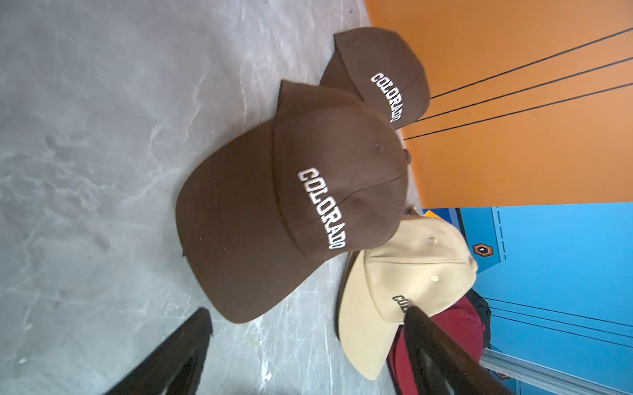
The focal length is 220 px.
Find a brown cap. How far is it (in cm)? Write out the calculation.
Position in the image: (295, 196)
Opposite edges: (183, 250), (390, 128)
Apparent size = √((390 − 183)² + (250 − 128)²) = 240 px
Actual size ≈ 19.4 cm
Depth = focal length × actual size / apparent size = 220 × 19.4 / 240 = 17.8 cm
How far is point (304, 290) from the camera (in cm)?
26.7
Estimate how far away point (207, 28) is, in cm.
20.6
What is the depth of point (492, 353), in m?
0.775
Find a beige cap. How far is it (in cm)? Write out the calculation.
Position in the image: (420, 270)
Opposite edges: (340, 341), (457, 230)
Apparent size = √((457 − 340)² + (341 − 230)²) = 161 px
Actual size ≈ 21.8 cm
Depth = focal length × actual size / apparent size = 220 × 21.8 / 161 = 29.8 cm
